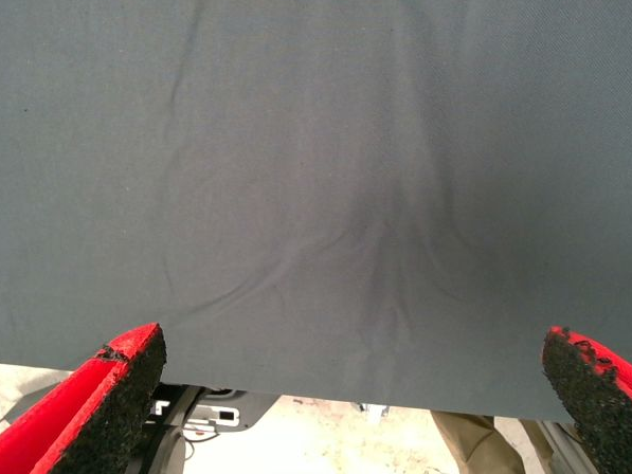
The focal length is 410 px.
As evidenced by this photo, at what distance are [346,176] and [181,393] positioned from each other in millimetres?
658

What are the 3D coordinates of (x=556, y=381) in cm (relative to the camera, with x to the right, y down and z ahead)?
(5.6, 3.3, 9.3)

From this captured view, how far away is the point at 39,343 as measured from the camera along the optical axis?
31.8 cm

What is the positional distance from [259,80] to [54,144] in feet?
0.460

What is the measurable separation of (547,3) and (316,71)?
0.444 feet

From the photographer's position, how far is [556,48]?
9.06 inches

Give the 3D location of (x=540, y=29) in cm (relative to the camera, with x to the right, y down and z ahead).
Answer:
(12.9, -11.9, 22.7)

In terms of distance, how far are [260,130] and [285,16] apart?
0.219 ft

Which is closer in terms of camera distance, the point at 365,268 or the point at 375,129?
the point at 375,129

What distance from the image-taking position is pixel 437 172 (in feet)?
0.851

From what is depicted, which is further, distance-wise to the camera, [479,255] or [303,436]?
[303,436]

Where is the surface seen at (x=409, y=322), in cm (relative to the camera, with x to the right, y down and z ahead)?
(6.9, 6.3, 29.9)

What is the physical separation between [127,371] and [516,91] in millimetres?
251

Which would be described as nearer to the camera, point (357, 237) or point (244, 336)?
point (357, 237)

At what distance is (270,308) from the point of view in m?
0.299

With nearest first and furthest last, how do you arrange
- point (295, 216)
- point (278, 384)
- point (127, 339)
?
1. point (127, 339)
2. point (295, 216)
3. point (278, 384)

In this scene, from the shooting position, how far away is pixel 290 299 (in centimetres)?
29.7

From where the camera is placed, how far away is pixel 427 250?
278mm

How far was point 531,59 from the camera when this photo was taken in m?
0.233

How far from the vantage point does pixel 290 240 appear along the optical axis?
11.01 inches

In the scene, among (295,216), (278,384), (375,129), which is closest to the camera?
(375,129)

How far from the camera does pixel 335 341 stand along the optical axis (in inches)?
12.11

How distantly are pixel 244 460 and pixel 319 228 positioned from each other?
1.511 m
